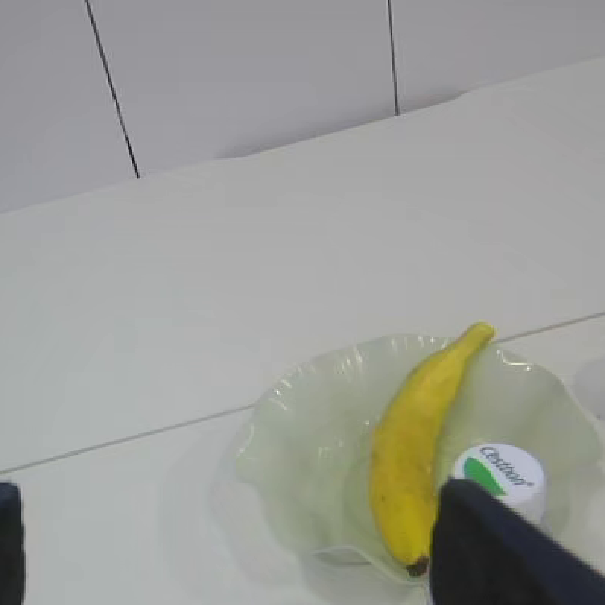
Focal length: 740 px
Q: How should I move, left or right, to get my gripper in line with the plate at x=310, y=444?
A: right
Q: how far forward must the claw go to be level with the plate at x=310, y=444
A: 14.6 in
Q: How big is the gap between the gripper tips and the banana at x=412, y=450?
A: 14.8 in
